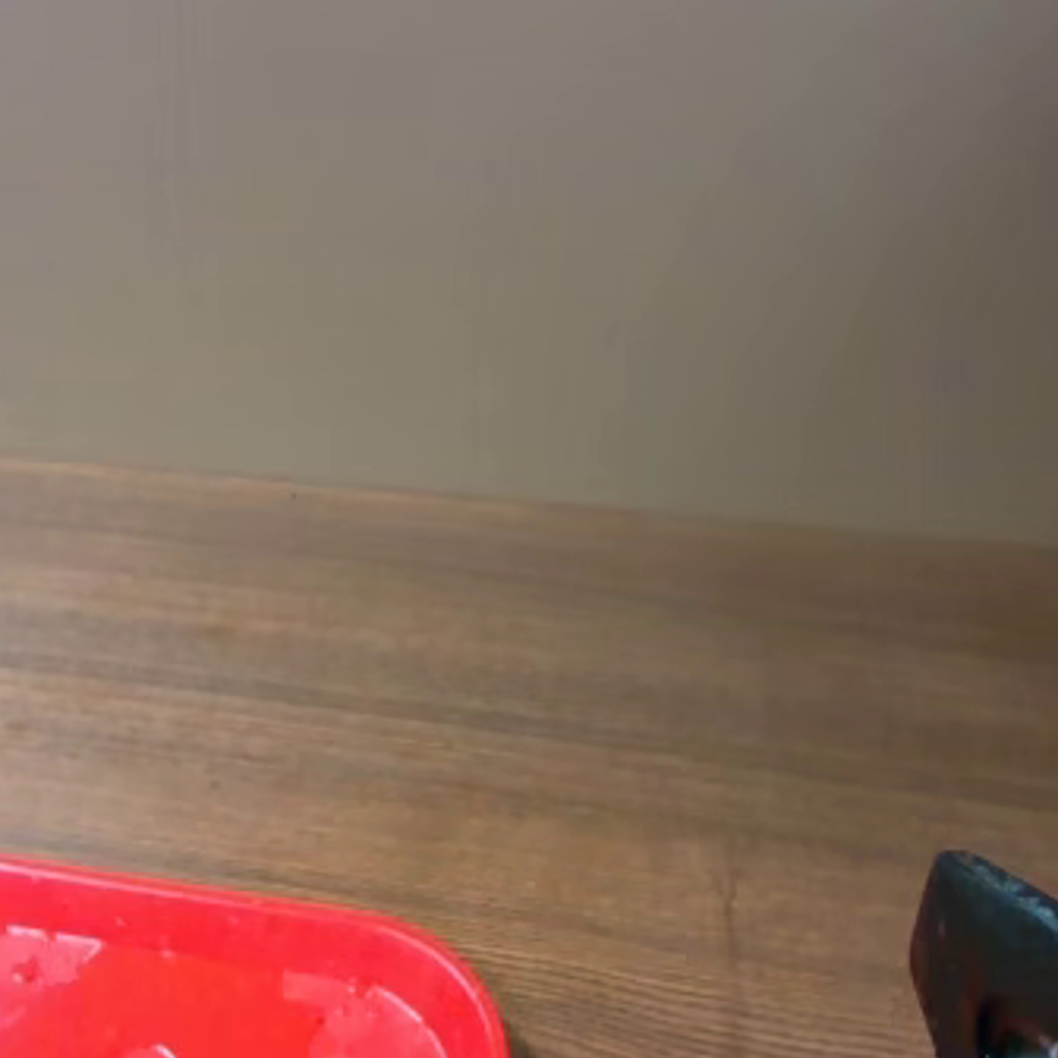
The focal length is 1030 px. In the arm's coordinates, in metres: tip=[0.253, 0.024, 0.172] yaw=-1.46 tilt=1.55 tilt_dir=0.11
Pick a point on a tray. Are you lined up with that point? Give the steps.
Tray: pixel (124, 984)
Spot straight below the gripper: below the picture
Gap right in the picture ≈ -0.080 m
Gap up in the picture ≈ 0.140 m
Picture right, in the arm's axes = (cos(yaw), sin(yaw)) = (cos(-1.46), sin(-1.46)) = (0.111, -0.994)
Picture up, in the arm's axes = (-sin(yaw), cos(yaw)) = (0.994, 0.111)
Move = gap right × picture right + gap up × picture up = -0.080 × (0.111, -0.994) + 0.140 × (0.994, 0.111) = (0.130, 0.095) m
New position = tip + move = (0.253, 0.024) + (0.130, 0.095) = (0.383, 0.119) m
Length of the move = √(0.130² + 0.095²) = 0.161 m
Lined up (within 0.02 m)? 0.161 ≥ 0.02, so no
